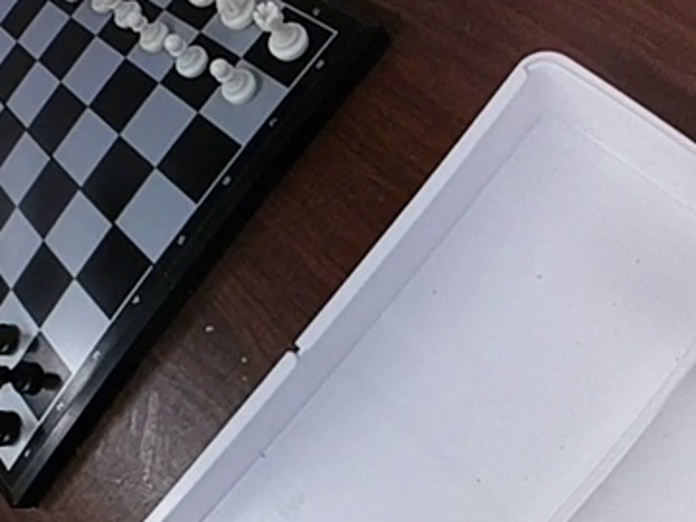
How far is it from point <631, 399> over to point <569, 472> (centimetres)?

About 3.4 cm, straight-line.

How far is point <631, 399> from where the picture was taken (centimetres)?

It's about 21.3 cm away.

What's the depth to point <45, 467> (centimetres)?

Somewhere near 27.3 cm.

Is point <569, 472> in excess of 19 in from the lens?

no

